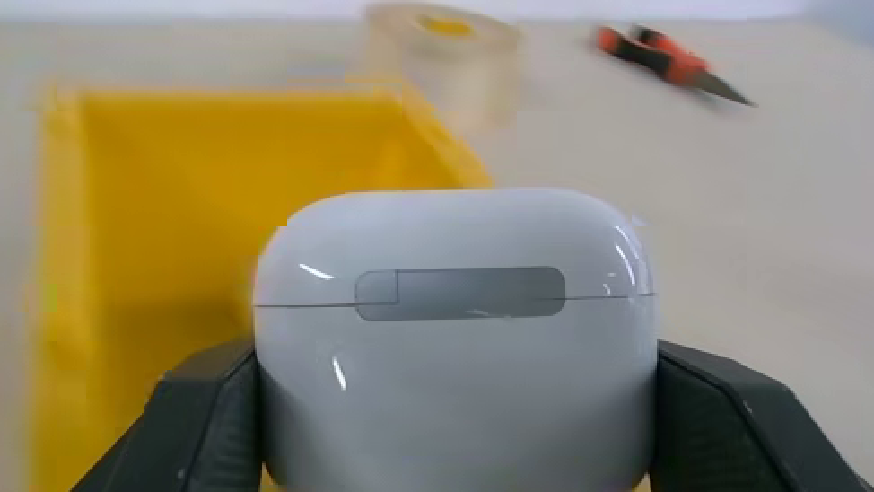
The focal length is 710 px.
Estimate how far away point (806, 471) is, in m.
0.063
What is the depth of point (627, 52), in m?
0.568
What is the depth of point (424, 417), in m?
0.085
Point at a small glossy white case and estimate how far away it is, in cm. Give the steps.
Pixel: (456, 340)
Edges: (260, 366), (655, 355)
Apparent span = √((655 - 260)² + (366 - 355)²) = 395 px
Actual span ≈ 4.9 cm
Distance = focal length × actual span / apparent span = 710 × 4.9 / 395 = 8.8 cm
